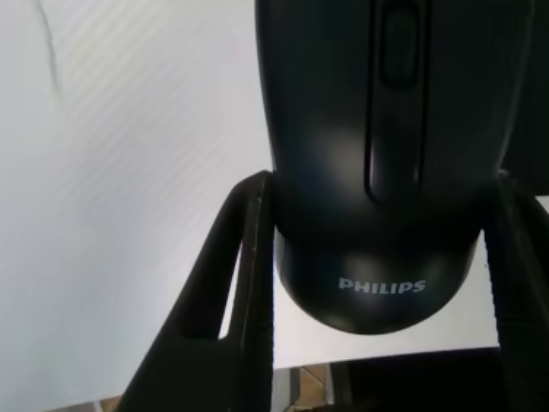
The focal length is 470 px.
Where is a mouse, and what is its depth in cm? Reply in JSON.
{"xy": [394, 24], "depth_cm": 8.9}
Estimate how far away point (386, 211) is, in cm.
10.1
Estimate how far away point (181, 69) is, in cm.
21.1
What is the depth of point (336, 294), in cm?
11.3
